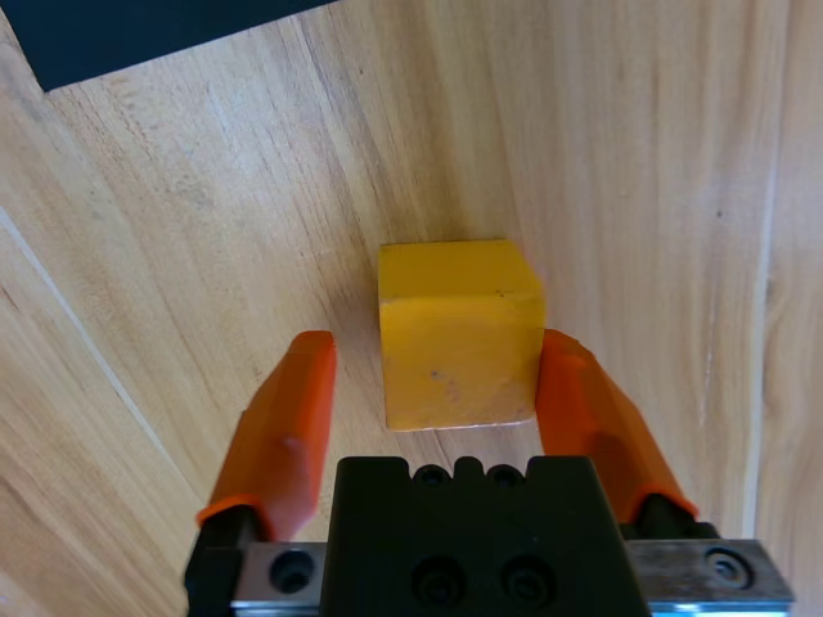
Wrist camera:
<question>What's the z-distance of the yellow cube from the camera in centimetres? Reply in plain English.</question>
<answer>About 11.9 centimetres.</answer>
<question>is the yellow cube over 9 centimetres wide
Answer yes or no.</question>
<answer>no</answer>
